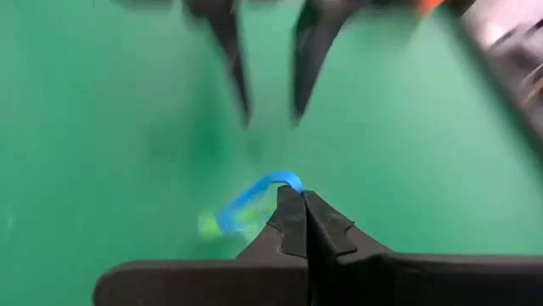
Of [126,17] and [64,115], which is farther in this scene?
[126,17]

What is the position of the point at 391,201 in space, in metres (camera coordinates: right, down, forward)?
(0.109, 0.045, 0.256)

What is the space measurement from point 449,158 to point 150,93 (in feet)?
1.04

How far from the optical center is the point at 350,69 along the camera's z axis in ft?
1.07

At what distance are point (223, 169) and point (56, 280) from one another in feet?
0.41

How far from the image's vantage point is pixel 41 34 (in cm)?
23.0

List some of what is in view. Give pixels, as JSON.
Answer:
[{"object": "blue rubber band", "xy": [273, 181]}, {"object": "green band", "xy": [210, 225]}]

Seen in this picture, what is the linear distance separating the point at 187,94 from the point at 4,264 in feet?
0.54

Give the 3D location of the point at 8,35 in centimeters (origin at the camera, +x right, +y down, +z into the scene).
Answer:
(-21.6, -9.5, 22.1)

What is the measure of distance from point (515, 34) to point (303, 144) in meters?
3.16

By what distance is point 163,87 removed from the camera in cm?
24.1

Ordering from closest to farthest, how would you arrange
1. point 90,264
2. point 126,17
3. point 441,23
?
point 90,264
point 126,17
point 441,23

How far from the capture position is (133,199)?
193 mm

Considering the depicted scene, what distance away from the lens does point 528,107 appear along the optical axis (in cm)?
39.1

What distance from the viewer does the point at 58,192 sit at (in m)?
0.18

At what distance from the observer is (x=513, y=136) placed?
1.189ft

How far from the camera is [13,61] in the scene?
8.35 inches

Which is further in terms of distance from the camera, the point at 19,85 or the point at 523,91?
the point at 523,91
